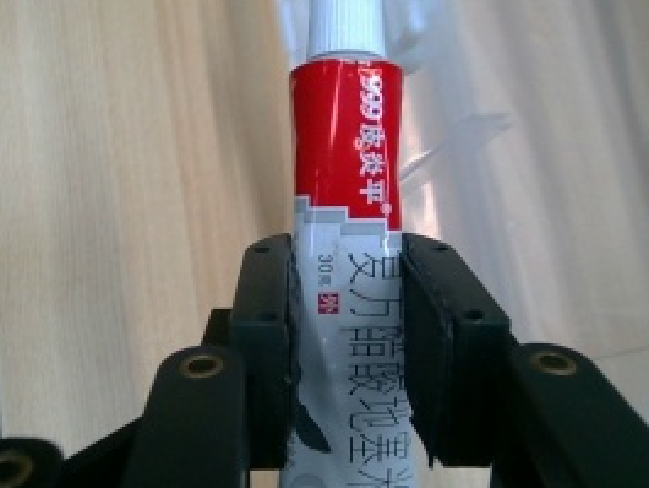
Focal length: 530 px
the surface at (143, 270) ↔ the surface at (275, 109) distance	10 cm
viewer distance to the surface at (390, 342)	9 cm
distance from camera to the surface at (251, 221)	24 cm
